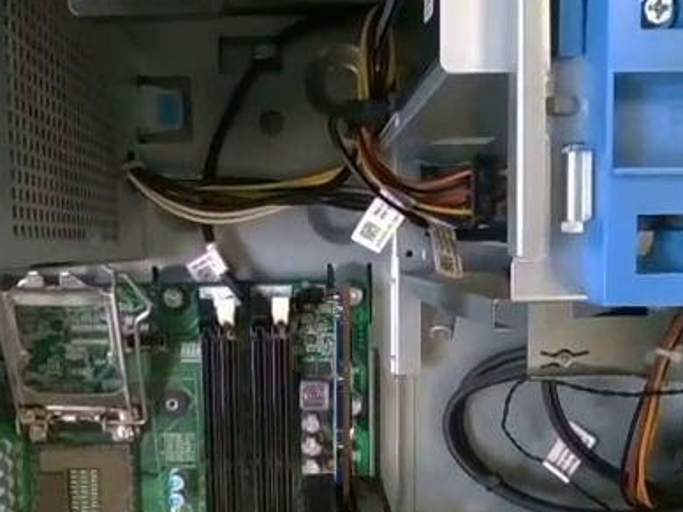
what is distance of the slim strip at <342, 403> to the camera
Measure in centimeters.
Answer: Roughly 27.4 centimeters.
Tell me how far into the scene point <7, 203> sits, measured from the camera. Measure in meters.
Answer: It's about 0.150 meters away.
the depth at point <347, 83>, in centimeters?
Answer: Estimated at 29.1 centimeters.
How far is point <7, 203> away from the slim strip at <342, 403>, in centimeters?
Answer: Around 16.1 centimeters, point to point.
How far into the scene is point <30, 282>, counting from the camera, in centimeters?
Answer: It's about 24.5 centimeters away.
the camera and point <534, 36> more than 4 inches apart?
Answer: Yes.
